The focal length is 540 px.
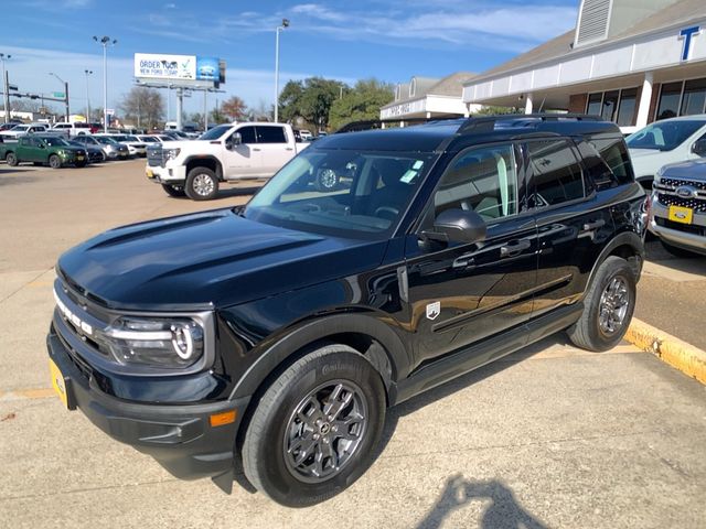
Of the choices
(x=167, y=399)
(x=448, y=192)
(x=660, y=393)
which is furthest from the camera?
(x=660, y=393)

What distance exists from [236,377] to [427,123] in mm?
2512

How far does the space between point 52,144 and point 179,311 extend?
28.9 m

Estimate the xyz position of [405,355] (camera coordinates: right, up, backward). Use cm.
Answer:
(28, -48, -288)

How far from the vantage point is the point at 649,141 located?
30.1 feet

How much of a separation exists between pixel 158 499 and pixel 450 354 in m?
1.75

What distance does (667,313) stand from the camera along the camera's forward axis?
17.2 ft

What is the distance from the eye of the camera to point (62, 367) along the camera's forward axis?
2.62 meters

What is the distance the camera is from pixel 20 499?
2.64 m

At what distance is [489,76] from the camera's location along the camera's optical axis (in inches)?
936

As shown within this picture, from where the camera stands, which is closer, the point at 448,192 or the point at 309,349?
the point at 309,349

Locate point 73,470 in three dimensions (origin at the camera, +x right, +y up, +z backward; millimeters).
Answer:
(-1491, -1097, -2877)

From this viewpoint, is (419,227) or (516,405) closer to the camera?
(419,227)

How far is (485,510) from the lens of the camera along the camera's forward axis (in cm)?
264

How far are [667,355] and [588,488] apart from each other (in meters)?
2.06

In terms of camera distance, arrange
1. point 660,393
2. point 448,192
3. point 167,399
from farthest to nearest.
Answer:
point 660,393 > point 448,192 > point 167,399

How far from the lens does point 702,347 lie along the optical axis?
174 inches

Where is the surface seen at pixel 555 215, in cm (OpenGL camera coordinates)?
(139, 34, -371)

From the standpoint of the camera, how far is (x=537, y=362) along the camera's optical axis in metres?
4.29

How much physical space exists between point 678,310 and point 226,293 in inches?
192

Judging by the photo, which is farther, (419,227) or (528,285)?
(528,285)

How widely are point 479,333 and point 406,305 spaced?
0.72 m

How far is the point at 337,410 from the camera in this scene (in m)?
2.65
